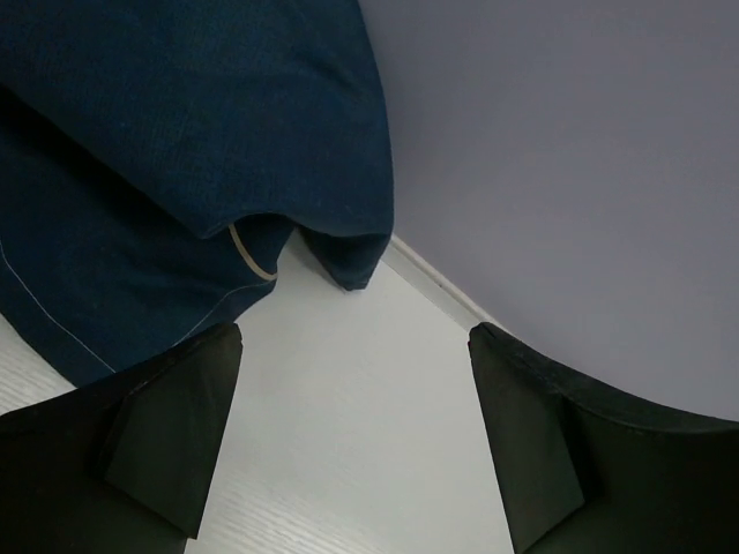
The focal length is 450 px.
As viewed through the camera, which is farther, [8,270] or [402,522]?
[402,522]

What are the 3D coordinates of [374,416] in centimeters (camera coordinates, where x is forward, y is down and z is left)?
(34.1, 10.0, -0.1)

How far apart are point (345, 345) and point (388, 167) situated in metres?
0.142

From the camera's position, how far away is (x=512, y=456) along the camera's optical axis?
0.369ft

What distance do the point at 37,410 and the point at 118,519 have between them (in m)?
0.025

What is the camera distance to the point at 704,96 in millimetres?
227

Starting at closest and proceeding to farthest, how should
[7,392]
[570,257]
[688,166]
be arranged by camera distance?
[7,392]
[688,166]
[570,257]

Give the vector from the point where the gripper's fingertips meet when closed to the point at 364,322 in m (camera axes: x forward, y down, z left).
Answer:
(0.212, 0.015, 0.001)

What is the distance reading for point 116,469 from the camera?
0.080 metres

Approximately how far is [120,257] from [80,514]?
0.212m

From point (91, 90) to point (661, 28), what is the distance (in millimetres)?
257

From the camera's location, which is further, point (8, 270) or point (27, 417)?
point (8, 270)

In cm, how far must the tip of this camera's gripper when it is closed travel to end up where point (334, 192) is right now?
9.9

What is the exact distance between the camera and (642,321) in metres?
0.367

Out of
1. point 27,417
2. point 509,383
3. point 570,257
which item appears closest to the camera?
point 27,417

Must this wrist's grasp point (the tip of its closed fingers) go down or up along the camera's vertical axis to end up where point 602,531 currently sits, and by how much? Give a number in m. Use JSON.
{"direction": "down", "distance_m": 0.024}

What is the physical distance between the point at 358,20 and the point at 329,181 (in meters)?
0.122

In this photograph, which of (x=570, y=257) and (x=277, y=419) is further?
(x=570, y=257)

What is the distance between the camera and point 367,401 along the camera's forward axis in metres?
0.342

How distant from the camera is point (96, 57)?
0.178 metres

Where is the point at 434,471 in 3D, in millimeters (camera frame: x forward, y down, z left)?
(353, 147, -49)

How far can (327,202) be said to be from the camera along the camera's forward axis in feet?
0.726

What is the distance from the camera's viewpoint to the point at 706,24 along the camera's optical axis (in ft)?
0.674

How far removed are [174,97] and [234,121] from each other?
0.025 metres

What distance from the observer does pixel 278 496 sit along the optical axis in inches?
11.37

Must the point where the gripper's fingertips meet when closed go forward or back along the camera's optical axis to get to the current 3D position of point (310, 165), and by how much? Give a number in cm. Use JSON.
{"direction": "forward", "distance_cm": 6.4}

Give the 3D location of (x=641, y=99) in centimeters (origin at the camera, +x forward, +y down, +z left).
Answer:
(24.1, -9.9, -14.5)
